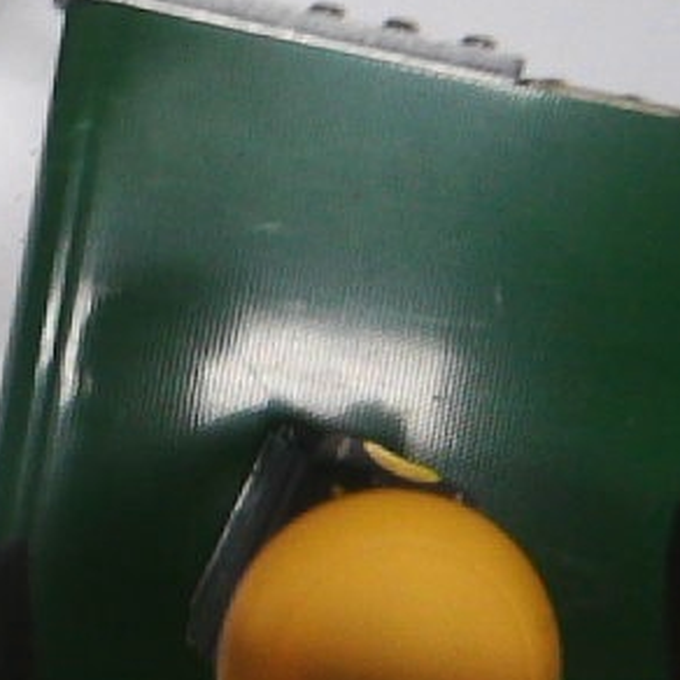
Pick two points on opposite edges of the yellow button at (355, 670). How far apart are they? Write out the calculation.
True span ≈ 4.2 cm
Endpoints: (217, 670), (560, 670)
Span in the image = 560 - 217 = 343 px
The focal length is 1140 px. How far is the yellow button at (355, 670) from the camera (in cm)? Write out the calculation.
Distance = focal length * true span / span in the image = 1140 * 4.2 / 343 = 14.0 cm
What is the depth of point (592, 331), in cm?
20.4
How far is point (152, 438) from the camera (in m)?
0.19
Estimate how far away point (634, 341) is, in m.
0.20
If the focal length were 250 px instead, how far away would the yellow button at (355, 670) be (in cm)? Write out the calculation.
Distance = focal length * true span / span in the image = 250 * 4.2 / 343 = 3.1 cm
